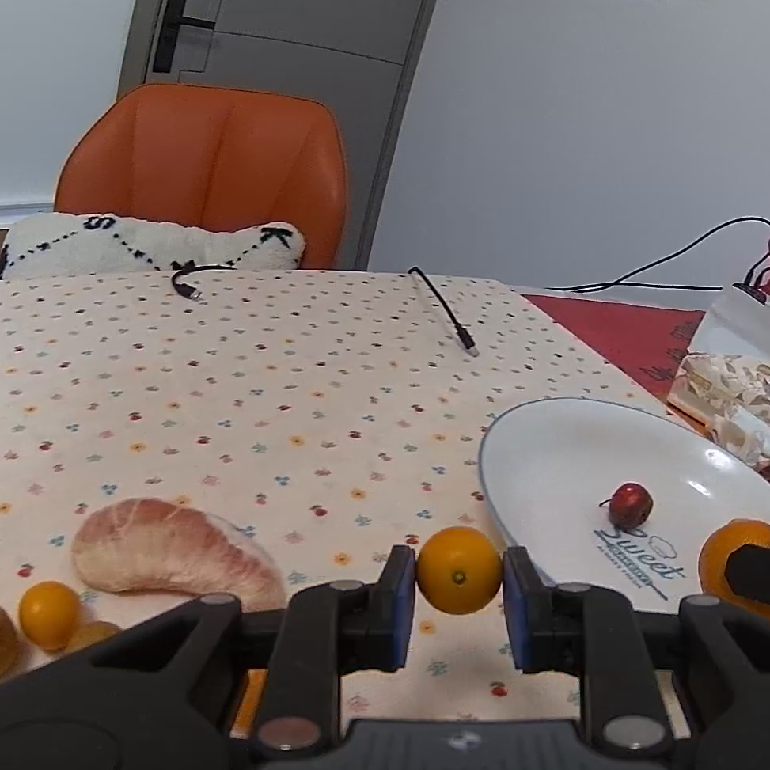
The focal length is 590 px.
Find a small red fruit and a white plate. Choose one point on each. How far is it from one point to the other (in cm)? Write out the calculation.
Small red fruit: pixel (629, 508), depth ≈ 30.2 cm
White plate: pixel (550, 458), depth ≈ 33.0 cm
Offset in the image plane ≈ 4.6 cm
Depth offset = 33.0 - 30.2 = 2.8 cm
Straight-line distance = √(offset in the image plane² + depth offset²) = √(4.6² + 2.8²) = 5.4 cm
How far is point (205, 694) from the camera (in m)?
0.07
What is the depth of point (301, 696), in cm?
6.8
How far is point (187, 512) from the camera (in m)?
0.21
